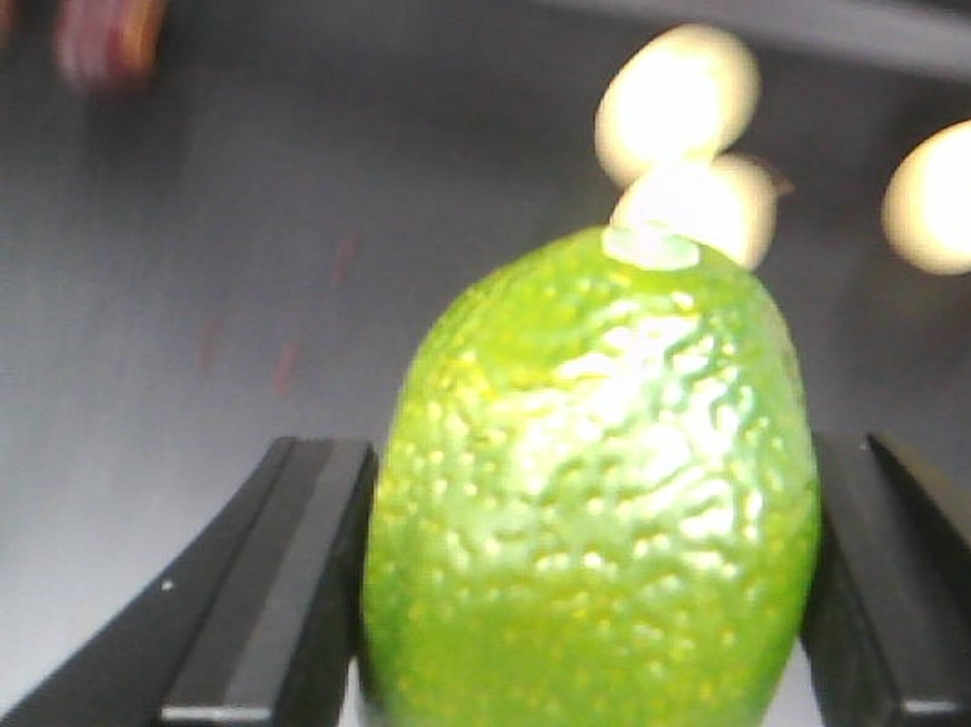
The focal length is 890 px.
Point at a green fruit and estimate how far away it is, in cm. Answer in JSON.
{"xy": [594, 519], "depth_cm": 8.8}
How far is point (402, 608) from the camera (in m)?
0.093
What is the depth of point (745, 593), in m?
0.091
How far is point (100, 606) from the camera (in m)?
0.468
